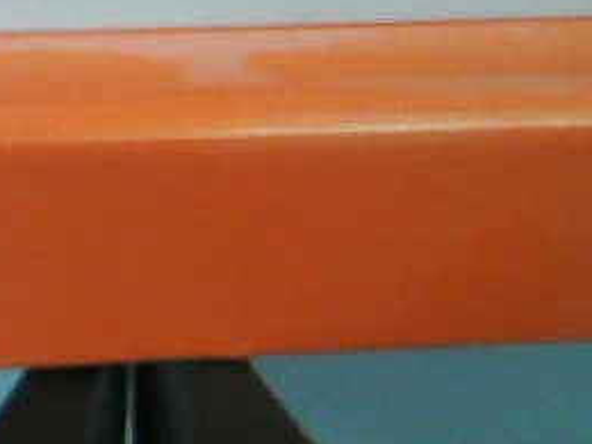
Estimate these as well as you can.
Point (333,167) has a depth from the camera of 9.7 cm.
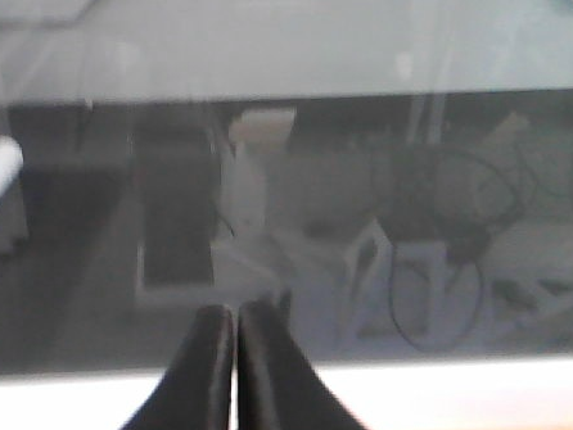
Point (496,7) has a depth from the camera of 86.0 cm.
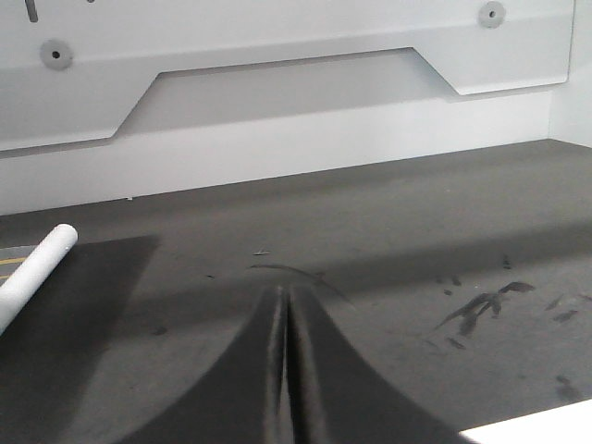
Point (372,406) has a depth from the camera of 6.6 cm.
